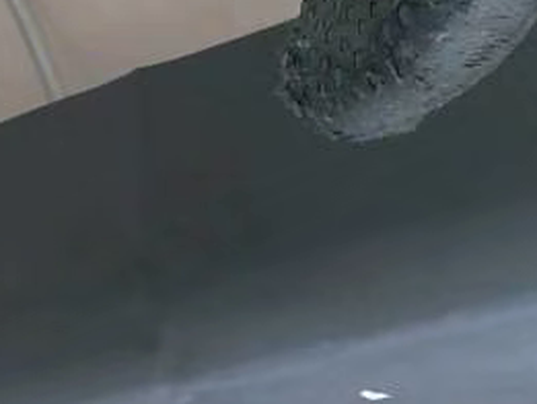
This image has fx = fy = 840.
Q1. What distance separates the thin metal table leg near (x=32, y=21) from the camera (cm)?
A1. 90.0 centimeters

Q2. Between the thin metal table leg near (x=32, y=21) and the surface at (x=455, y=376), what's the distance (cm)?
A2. 79.3 centimeters

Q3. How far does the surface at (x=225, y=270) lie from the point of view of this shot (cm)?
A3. 20.7 centimeters

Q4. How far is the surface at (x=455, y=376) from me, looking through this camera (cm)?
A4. 21.0 centimeters

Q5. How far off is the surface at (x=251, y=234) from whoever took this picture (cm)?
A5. 21.0 centimeters

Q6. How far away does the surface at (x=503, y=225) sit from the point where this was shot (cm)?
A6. 19.6 centimeters

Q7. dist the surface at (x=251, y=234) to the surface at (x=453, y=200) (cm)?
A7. 4.7 centimeters

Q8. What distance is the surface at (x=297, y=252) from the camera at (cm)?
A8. 20.4 centimeters

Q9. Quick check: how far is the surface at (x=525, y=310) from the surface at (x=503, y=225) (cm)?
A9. 1.9 centimeters

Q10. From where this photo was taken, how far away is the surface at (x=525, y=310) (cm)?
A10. 19.5 centimeters

